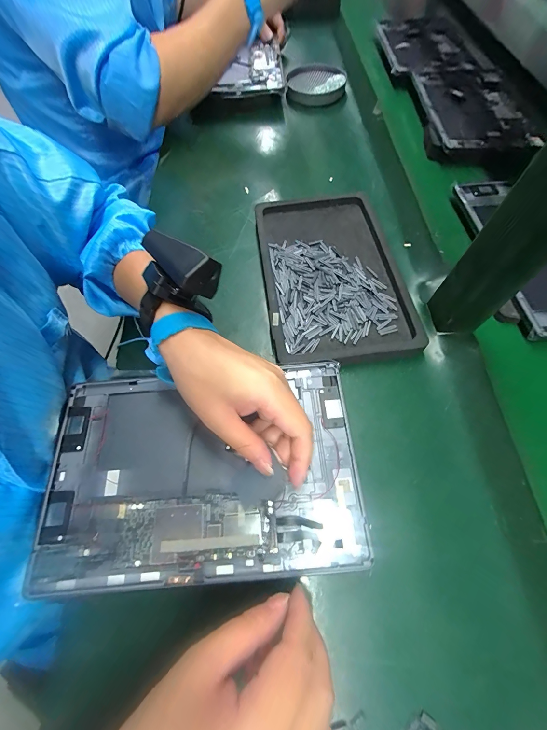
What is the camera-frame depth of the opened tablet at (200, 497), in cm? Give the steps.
Edge pixels: (26, 573), (371, 547)
Actual span across the view: about 29.5 cm
Span in the image = sqrt((371 - 26)^2 + (573 - 547)^2) = 346 px
Focal length: about 300 px
Depth = focal length * actual span / span in the image = 300 * 29.5 / 346 = 25.6 cm
